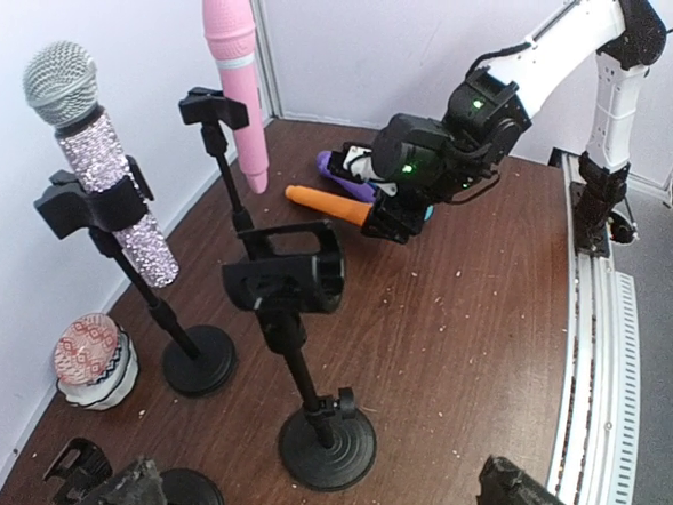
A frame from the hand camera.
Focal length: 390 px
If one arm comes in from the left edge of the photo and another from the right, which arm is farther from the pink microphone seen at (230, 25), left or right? right
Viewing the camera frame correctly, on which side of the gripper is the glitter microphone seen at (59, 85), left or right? left
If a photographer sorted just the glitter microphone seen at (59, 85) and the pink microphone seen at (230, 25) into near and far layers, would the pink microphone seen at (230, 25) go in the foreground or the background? the background
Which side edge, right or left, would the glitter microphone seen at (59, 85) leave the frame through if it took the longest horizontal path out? right
